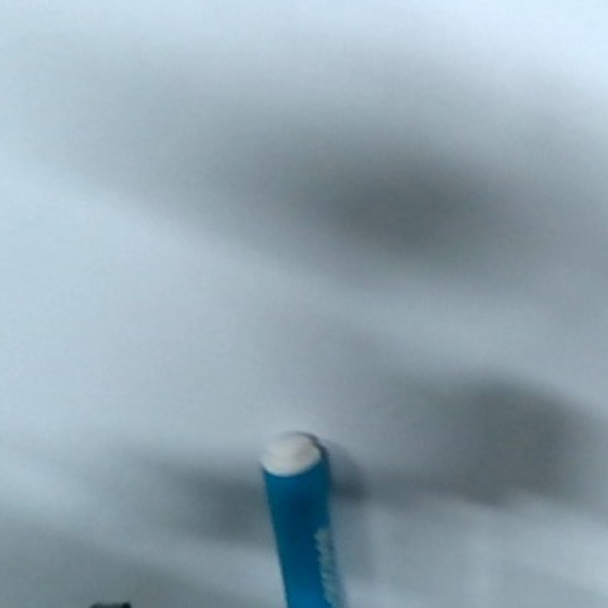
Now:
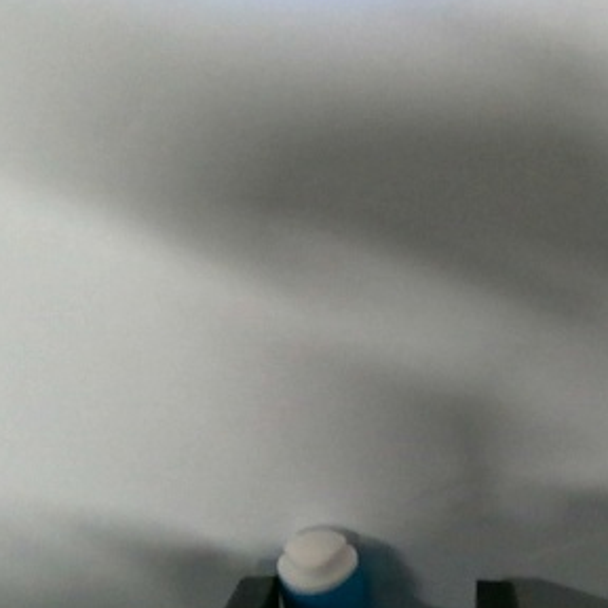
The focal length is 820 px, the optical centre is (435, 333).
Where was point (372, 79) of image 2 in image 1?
[328, 110]
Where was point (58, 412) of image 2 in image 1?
[103, 351]
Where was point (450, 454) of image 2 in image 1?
[388, 373]
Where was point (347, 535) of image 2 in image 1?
[311, 438]
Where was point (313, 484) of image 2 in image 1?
[291, 399]
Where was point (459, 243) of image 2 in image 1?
[390, 222]
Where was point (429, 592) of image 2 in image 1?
[376, 478]
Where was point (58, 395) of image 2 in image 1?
[103, 339]
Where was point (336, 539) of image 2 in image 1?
[304, 440]
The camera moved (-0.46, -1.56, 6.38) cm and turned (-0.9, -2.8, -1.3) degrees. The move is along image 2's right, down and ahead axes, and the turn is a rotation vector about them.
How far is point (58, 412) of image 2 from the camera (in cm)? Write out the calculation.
In image 1: (103, 351)
Lens distortion: small
With the camera's turn undone = (103, 351) rotated by (0.9, 2.8, 1.3) degrees = (149, 331)
Shift in x = 149 − 58 = 91 px
Pixels from centre = 149 − 435 = -286 px
Depth = (focal length × move right − pixels from centre × move ahead) / shift = (820 × (-0.46) − (-286) × 6.38) / 91 = (-377.2 − (-1824.68)) / 91 = 1447.48 / 91 = 15.9 cm
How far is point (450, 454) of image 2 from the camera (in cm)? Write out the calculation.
In image 1: (388, 373)
Lens distortion: small
With the camera's turn undone = (388, 373) rotated by (0.9, 2.8, 1.3) degrees = (427, 359)
Shift in y = 359 − 454 = -95 px
Pixels from centre = 359 − 333 = 26 px
Depth = (focal length × move down − pixels from centre × move ahead) / shift = (820 × (-1.56) − 26 × 6.38) / (-95) = (-1279.2 − 165.88) / (-95) = -1445.08 / (-95) = 15.2 cm
